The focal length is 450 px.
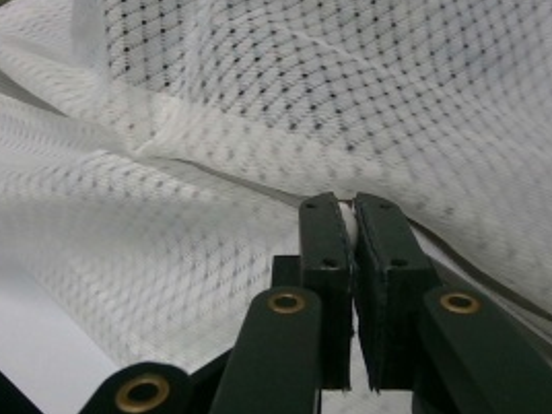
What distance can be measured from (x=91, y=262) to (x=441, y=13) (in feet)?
0.53

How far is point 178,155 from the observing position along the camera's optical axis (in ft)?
0.51

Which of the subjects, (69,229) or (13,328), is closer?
(69,229)

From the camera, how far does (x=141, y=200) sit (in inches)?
6.07

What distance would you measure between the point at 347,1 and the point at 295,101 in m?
0.04

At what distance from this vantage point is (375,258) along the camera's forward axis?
0.08 m

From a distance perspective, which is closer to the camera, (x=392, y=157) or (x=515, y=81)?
(x=392, y=157)

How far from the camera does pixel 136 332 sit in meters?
0.17

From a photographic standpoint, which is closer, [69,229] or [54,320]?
[69,229]

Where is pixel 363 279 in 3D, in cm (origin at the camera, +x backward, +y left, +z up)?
(-8.7, -1.7, -1.4)

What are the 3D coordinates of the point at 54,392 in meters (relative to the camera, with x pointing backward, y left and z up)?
(-0.188, 0.089, -0.075)

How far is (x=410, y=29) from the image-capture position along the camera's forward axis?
6.06 inches

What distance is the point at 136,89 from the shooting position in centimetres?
17.0

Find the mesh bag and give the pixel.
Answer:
(437, 81)

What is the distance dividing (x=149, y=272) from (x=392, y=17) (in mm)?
125

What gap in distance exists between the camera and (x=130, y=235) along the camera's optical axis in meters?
0.17

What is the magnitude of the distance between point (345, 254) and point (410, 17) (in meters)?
0.11

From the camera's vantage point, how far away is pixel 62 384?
189 mm
